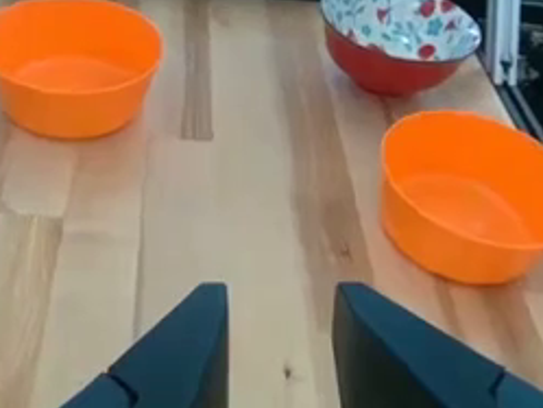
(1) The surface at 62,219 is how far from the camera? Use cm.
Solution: 39.9 cm
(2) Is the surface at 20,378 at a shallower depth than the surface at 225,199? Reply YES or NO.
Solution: YES
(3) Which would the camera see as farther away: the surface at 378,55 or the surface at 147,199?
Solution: the surface at 378,55
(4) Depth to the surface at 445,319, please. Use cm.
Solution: 39.5 cm
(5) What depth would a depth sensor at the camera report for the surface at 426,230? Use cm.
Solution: 39.5 cm
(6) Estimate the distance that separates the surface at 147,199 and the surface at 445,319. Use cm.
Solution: 18.4 cm
